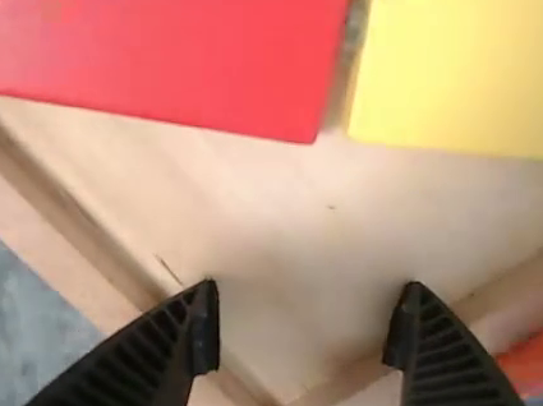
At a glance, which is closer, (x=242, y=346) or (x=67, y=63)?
(x=67, y=63)

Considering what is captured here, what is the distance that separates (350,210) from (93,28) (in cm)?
6.4

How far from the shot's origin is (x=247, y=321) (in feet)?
0.45

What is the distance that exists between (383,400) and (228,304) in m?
0.04

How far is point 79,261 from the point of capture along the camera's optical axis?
0.396 ft

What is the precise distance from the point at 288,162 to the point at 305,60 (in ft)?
0.08

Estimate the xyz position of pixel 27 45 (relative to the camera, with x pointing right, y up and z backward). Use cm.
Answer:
(-4.4, 2.8, -10.3)

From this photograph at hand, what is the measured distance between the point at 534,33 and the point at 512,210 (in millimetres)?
40

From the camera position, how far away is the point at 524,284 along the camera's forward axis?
0.13 m

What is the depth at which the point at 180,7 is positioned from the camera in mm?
102

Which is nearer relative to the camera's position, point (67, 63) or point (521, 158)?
point (67, 63)

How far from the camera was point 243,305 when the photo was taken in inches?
5.36

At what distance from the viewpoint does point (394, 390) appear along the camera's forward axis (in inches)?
5.42

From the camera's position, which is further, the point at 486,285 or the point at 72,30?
the point at 486,285

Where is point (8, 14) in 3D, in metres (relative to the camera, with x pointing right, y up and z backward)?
(-0.047, 0.033, -0.101)

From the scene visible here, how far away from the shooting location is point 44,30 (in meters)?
0.10

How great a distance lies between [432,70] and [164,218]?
6.2cm

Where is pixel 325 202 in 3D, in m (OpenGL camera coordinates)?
(0.012, 0.000, -0.126)

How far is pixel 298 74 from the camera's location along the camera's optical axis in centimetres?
10.7

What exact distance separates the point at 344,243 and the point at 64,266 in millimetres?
61

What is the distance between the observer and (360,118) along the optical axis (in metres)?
0.11
